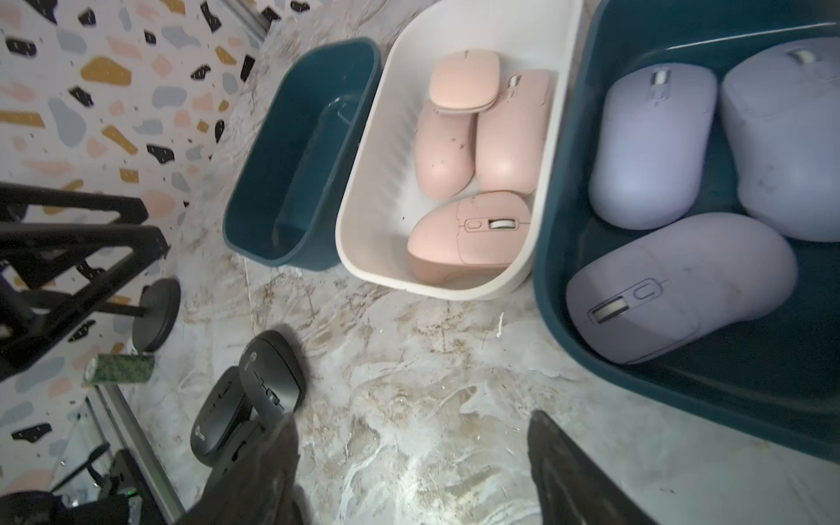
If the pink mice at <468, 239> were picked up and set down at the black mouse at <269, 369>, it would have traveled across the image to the left.
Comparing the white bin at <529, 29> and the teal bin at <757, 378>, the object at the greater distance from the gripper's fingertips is the white bin.
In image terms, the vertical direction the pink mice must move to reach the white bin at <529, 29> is up.
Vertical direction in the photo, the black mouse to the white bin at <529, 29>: up.
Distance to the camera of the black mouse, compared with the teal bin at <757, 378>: farther.
